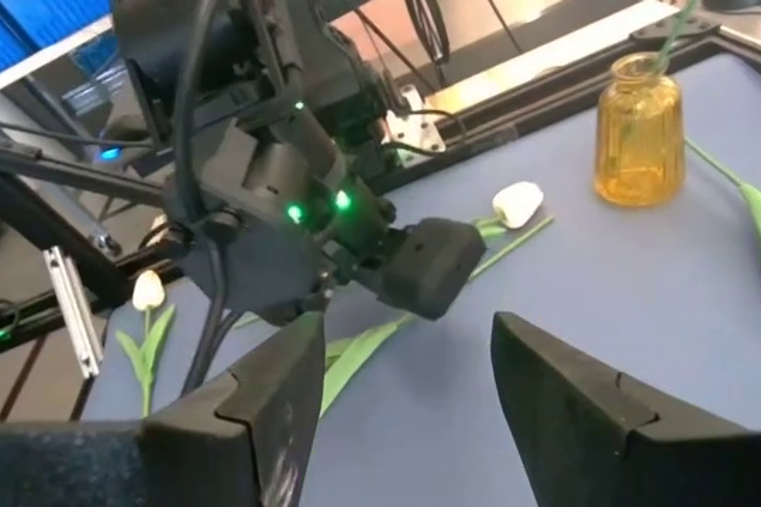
the yellow vase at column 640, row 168 vs the stem at column 701, row 152 gripper proximity = yellow vase
